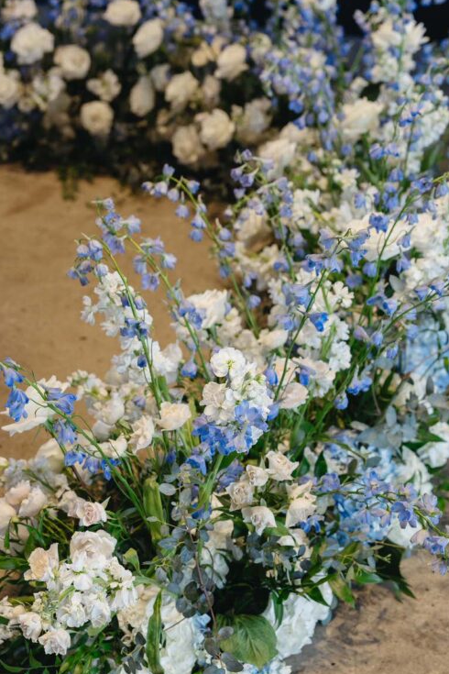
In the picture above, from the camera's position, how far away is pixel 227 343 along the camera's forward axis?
7.66 feet

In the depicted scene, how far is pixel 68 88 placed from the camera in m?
4.10

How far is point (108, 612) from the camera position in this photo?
6.12 ft

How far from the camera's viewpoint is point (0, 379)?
3.04 metres

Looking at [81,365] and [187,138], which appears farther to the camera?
[187,138]

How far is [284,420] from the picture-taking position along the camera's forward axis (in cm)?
222

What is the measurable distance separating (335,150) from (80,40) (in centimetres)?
140

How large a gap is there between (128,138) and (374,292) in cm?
193

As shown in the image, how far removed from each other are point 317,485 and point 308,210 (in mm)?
876

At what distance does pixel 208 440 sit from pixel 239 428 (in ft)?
0.19

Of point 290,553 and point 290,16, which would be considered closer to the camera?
point 290,553

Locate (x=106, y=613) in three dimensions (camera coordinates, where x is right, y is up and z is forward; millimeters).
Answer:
(-193, -454, 1859)

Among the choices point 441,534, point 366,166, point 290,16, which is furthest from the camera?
point 290,16

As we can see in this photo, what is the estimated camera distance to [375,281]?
7.51ft

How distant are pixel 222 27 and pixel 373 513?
229cm

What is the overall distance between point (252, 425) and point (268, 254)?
43.0 inches

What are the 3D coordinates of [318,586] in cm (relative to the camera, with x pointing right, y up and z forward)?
(18, -47, 217)

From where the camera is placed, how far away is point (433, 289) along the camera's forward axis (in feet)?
6.90

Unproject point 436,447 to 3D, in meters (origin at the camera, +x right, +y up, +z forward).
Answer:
(0.47, -0.25, 2.55)

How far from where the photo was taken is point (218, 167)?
3956 millimetres

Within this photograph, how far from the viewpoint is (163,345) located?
10.5ft

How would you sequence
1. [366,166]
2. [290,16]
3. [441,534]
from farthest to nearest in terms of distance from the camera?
[290,16] > [366,166] > [441,534]

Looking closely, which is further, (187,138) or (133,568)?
(187,138)
